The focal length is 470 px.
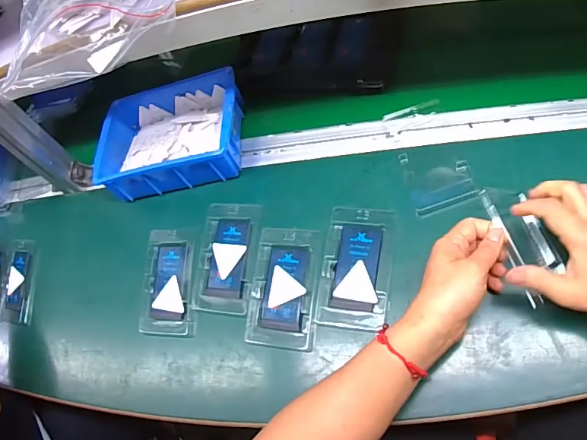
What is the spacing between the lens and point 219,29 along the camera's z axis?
41.5 cm

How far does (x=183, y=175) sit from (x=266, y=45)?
0.21 metres

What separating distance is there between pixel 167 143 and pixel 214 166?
0.299ft

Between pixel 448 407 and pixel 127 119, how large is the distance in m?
0.53

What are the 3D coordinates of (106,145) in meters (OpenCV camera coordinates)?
(-0.253, -0.089, 0.582)

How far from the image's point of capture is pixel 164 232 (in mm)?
565

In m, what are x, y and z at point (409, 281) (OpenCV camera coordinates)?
(0.114, 0.062, 0.455)

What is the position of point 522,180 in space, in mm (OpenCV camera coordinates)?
(240, -40, 450)

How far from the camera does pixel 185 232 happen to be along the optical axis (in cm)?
55.6

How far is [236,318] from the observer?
49.7 centimetres

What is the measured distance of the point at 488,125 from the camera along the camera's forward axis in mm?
494

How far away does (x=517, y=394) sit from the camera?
1.237 ft

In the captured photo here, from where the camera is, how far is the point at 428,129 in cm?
51.2

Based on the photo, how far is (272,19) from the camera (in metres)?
0.40

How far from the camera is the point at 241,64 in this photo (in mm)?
624
